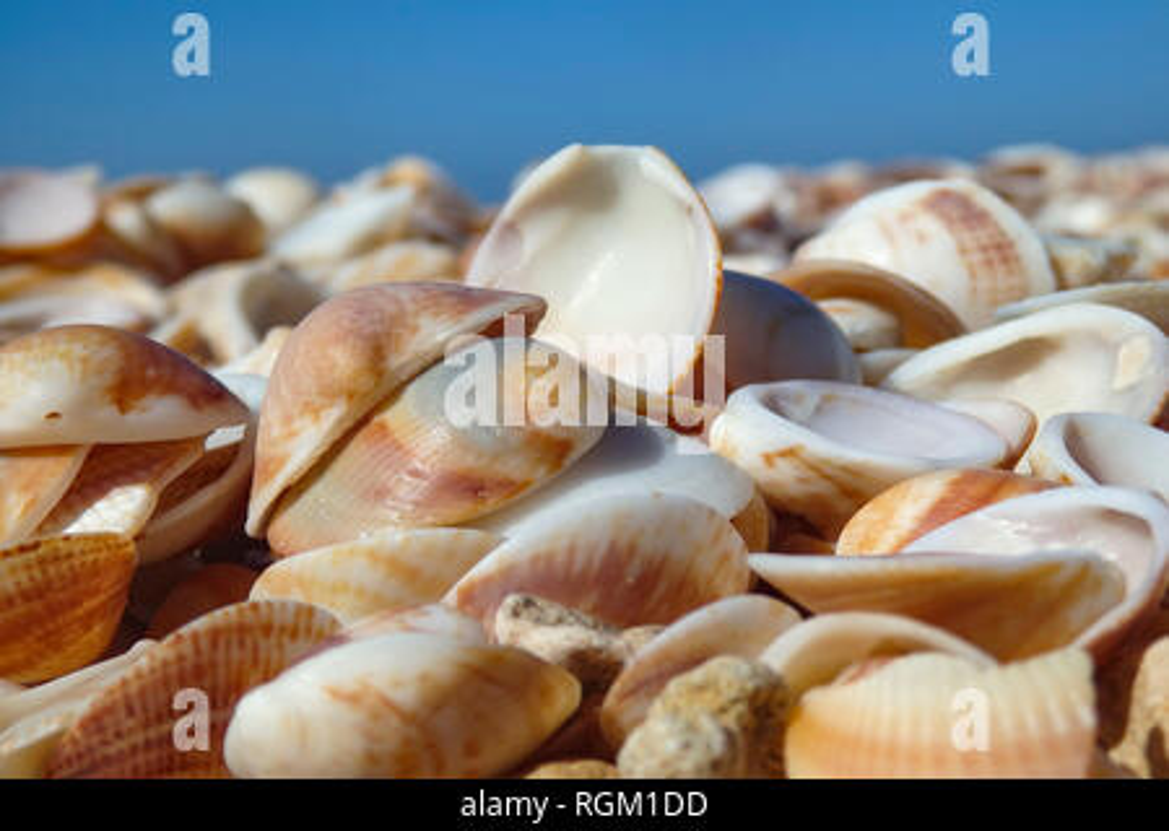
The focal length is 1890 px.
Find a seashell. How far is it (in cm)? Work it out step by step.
Pixel: (959, 593)
Edges: (752, 567), (1118, 603)
Apparent size = sqrt((1118 - 752)^2 + (603 - 567)^2) = 368 px
Actual size: about 2.8 cm
Depth = focal length * actual size / apparent size = 1890 * 2.8 / 368 = 14.4 cm
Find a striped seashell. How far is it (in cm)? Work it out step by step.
Pixel: (188, 684)
Edges: (53, 777), (318, 608)
Apparent size = sqrt((318 - 53)^2 + (777 - 608)^2) = 314 px
Actual size: about 2.4 cm
Depth = focal length * actual size / apparent size = 1890 * 2.4 / 314 = 14.4 cm
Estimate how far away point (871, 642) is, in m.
0.140
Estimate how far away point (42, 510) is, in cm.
17.4
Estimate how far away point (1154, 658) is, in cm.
14.5
